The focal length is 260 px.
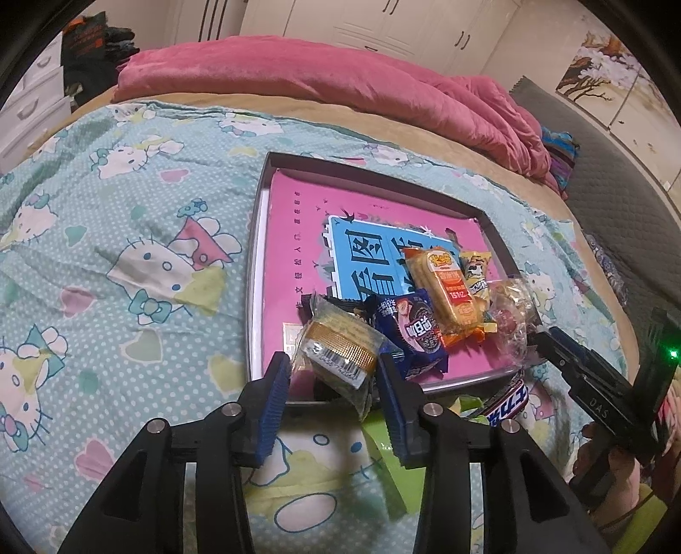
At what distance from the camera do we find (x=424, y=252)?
8.87 inches

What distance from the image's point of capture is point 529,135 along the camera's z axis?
69.5cm

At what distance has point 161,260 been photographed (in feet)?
0.550

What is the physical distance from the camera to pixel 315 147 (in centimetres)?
32.1

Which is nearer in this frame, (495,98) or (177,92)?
(177,92)

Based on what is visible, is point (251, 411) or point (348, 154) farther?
point (348, 154)

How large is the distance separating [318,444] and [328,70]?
2.074 feet

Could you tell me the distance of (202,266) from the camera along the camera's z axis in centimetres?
17.7

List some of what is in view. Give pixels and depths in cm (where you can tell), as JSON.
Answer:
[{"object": "cartoon-print bed cover", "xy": [127, 238], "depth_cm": 16.2}, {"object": "tray", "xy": [261, 238], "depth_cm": 20.1}, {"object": "gold band", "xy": [340, 350]}]

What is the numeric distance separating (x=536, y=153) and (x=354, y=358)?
1.203m

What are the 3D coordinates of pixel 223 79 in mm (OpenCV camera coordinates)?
(-208, -395, 337)

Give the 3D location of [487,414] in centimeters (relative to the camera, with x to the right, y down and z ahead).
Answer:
(12.0, 9.7, 16.5)

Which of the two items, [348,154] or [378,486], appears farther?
[348,154]

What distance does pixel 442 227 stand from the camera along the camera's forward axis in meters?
0.307

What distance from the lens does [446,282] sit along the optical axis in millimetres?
210

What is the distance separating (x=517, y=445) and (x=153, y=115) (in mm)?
513

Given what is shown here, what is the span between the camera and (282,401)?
0.322ft

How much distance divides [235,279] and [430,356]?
146 mm
